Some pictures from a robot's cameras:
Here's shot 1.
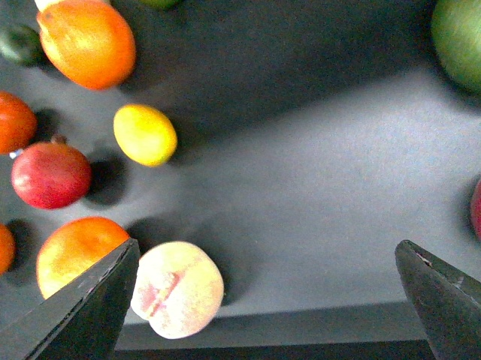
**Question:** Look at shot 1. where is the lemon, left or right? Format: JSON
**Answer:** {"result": "left"}

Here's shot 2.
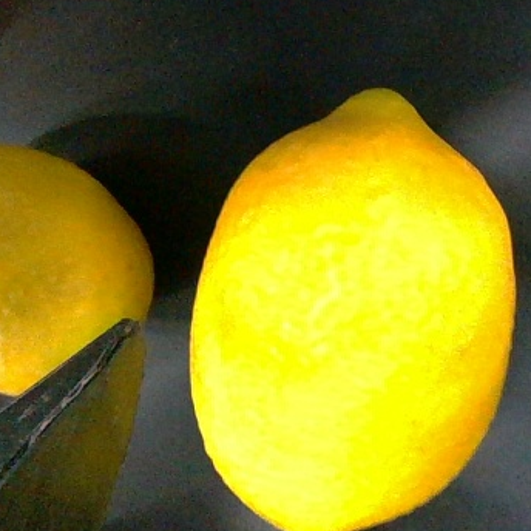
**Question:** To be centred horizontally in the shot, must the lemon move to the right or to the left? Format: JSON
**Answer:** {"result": "left"}

